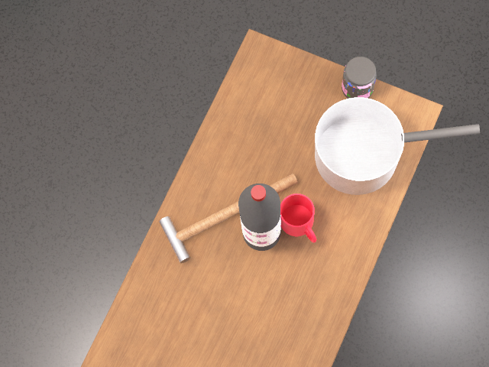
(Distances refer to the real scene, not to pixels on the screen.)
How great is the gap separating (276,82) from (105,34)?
0.998m

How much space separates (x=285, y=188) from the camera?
7.707 feet

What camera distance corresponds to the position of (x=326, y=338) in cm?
225.6

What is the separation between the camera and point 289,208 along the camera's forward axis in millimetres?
2347

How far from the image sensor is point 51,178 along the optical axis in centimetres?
312.2

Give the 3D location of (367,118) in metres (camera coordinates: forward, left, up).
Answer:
(2.404, -0.291, 0.153)

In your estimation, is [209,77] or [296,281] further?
[209,77]

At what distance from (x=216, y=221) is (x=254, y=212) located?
0.858 feet

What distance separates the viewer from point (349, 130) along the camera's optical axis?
2.400m

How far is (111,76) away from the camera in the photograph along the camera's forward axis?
3.219 metres

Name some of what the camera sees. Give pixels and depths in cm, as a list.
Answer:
- jar (359, 78): 232.9 cm
- pot (366, 144): 238.8 cm

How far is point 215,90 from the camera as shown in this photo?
3191 mm

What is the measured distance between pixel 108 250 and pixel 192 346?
0.851 metres

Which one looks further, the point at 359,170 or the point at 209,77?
the point at 209,77

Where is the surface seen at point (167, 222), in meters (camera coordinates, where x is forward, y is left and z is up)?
(2.324, 0.176, -0.090)

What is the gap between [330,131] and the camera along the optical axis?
240.2 cm

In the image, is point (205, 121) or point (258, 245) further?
point (205, 121)

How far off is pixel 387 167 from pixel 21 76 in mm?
1391
